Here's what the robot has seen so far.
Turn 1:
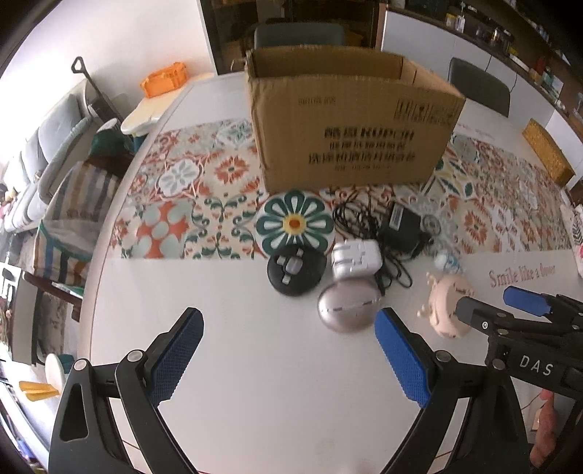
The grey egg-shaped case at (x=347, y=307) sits 19.1 centimeters from the camera.
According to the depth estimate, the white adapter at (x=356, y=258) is 19.3 centimeters from the camera.
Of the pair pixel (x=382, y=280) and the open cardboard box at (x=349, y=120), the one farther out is pixel (x=382, y=280).
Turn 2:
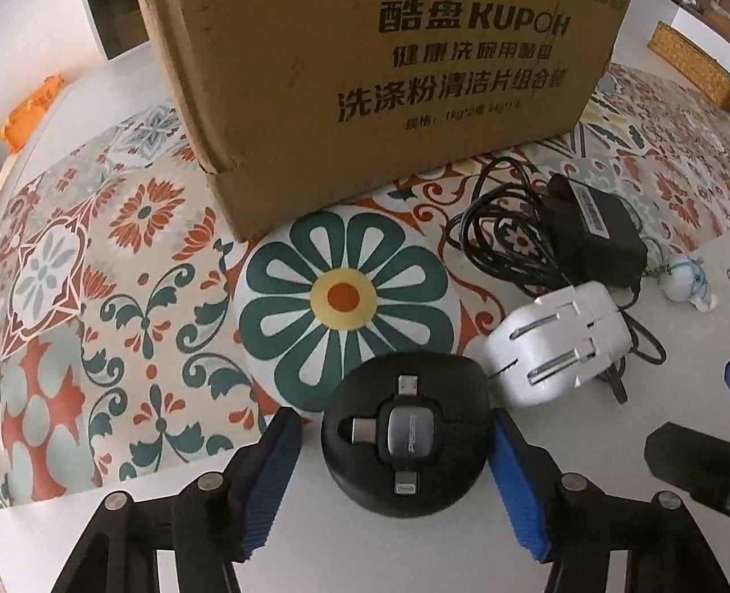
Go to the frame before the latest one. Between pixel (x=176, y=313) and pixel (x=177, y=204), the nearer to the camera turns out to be pixel (x=176, y=313).
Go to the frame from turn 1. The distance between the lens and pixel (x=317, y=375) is 19.0 centimeters.
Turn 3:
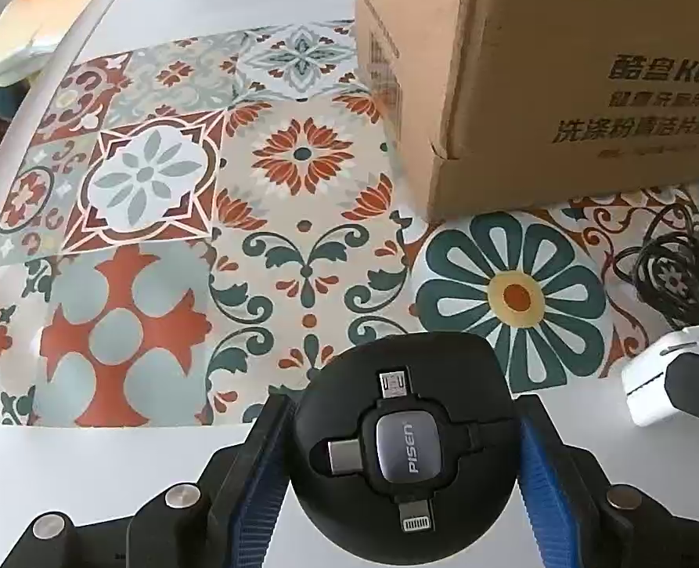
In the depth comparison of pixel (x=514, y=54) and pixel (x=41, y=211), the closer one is pixel (x=514, y=54).
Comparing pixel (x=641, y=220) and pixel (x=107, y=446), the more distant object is pixel (x=641, y=220).
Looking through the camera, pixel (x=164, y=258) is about 22.3 centimeters away.
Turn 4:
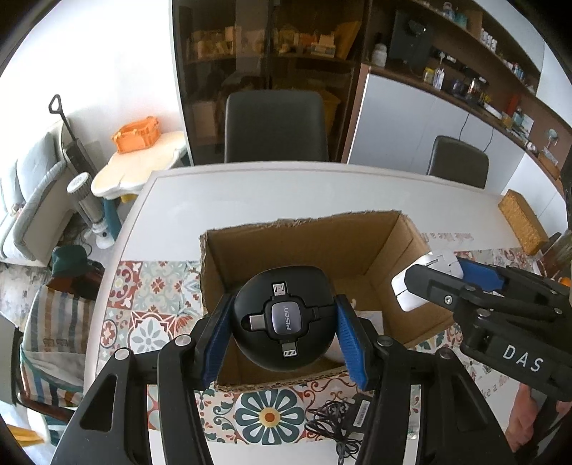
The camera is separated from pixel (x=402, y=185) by 53.1 centimeters.
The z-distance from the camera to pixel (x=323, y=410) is 22.7 centimeters.
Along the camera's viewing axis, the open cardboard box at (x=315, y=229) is 22.9 centimeters out.
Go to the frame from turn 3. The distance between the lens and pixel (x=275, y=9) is 34.4 centimeters.
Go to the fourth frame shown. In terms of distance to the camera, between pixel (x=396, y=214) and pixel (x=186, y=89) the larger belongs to pixel (x=186, y=89).
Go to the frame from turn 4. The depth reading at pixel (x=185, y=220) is 41.7 centimeters.
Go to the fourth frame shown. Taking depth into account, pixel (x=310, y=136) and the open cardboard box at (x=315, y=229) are 67.1 centimeters apart.
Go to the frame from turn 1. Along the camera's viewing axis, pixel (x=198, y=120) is 38.5 centimeters out.
